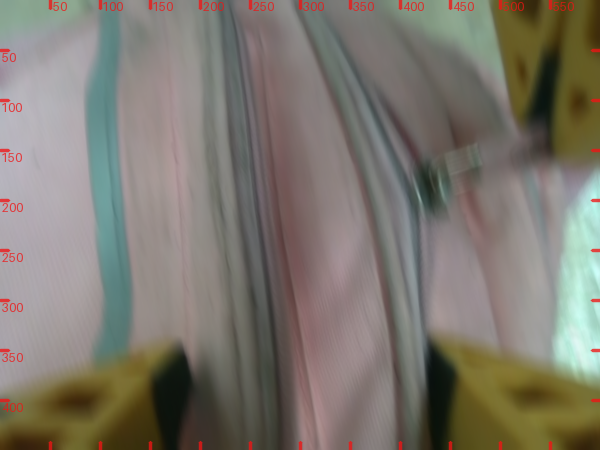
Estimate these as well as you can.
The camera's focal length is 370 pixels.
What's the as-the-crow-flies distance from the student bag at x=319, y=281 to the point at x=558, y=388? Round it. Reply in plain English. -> approx 5 cm
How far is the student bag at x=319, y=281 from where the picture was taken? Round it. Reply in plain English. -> Maybe 9 cm.
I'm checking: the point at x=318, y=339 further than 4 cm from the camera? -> Yes
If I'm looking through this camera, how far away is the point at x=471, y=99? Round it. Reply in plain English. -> It's roughly 12 cm from the lens.
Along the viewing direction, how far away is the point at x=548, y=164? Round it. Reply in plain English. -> 8 cm.
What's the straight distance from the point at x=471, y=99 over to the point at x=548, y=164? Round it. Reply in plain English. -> Straight line: 5 cm.
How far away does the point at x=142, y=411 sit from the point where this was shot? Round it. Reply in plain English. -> I'd say 7 cm.
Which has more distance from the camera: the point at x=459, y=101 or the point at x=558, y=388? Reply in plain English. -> the point at x=459, y=101
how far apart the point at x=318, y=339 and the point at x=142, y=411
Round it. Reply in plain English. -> About 4 cm apart.
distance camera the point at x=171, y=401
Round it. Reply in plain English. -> I'd say 8 cm.
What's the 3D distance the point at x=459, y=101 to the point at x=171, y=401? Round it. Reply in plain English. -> Best guess: 12 cm.
